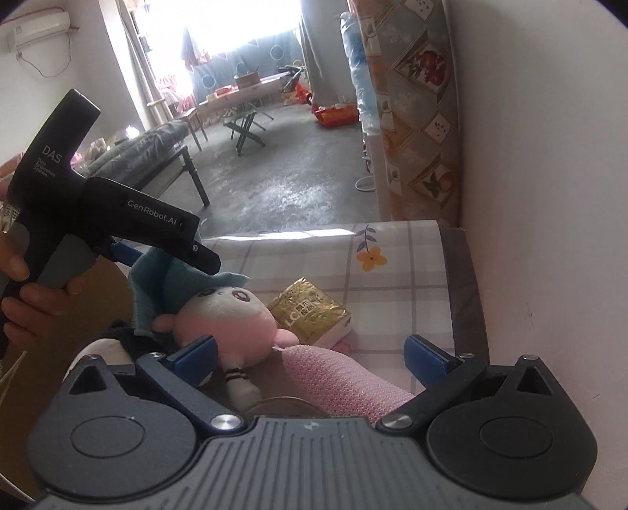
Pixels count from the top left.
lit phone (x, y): not in frame
